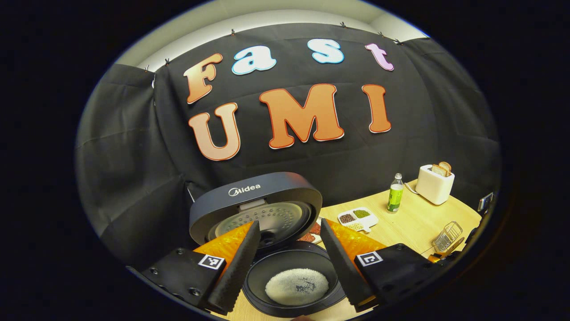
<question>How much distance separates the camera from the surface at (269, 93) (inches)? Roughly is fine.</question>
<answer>Depth: 23 inches.</answer>
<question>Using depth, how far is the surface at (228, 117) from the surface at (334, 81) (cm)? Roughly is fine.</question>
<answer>Around 56 centimetres, point to point.</answer>
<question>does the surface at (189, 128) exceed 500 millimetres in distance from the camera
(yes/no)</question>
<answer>Yes</answer>
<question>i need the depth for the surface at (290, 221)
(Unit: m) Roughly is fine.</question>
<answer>The depth is 0.26 metres.</answer>
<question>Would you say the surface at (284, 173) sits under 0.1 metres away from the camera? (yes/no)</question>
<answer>No</answer>
